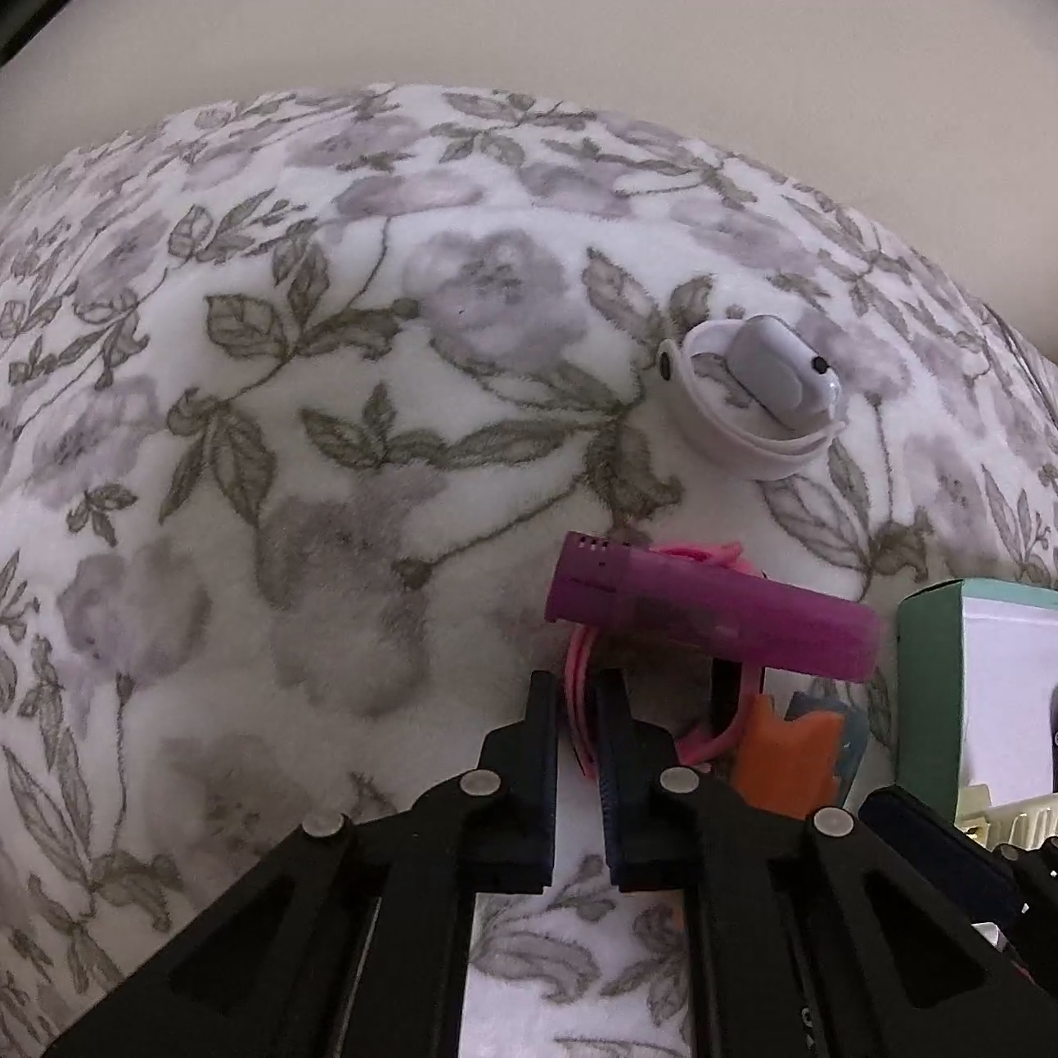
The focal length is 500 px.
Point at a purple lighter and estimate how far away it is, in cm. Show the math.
Position in the image: (722, 613)
Edges: (706, 653), (725, 567)
Apparent size = sqrt((725 - 706)**2 + (653 - 567)**2) = 88 px
Physical size ~ 2.0 cm
Depth = focal length * physical size / apparent size = 500 * 2.0 / 88 = 11.4 cm
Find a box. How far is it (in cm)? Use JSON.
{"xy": [990, 657], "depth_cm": 15.3}
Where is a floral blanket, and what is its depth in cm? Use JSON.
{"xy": [276, 391], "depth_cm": 13.5}
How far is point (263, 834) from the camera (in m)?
0.100
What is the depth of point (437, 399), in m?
0.143
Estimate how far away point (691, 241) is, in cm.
18.4
